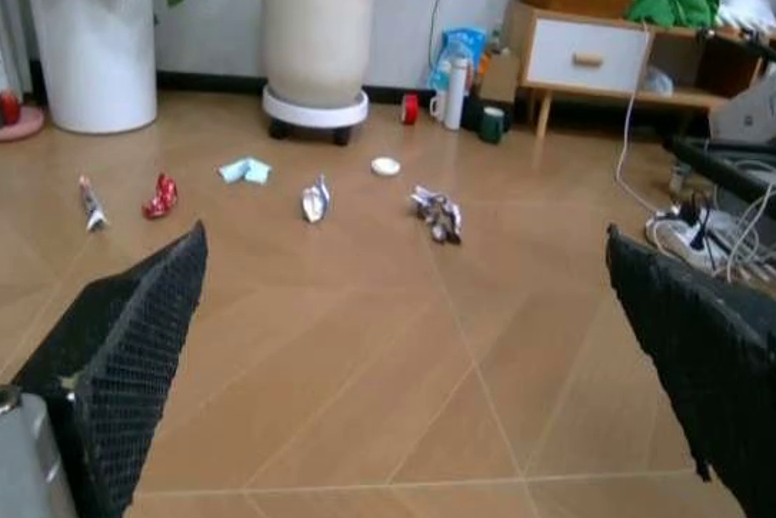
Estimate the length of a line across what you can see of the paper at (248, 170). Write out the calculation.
Real size ≈ 15.7 cm
Endpoints: (219, 169), (270, 171)
Size in the image = √((270 − 219)² + (171 − 169)²) = 51 px
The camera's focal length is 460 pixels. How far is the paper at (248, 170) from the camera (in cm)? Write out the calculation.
Depth = focal length × real size ÷ size in the image = 460 × 15.7 ÷ 51 = 141.6 cm
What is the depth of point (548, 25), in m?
1.798
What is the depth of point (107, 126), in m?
1.554
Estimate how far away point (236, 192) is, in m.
1.315
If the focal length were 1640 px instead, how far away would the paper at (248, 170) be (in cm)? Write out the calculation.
Depth = focal length × real size ÷ size in the image = 1640 × 15.7 ÷ 51 = 504.9 cm
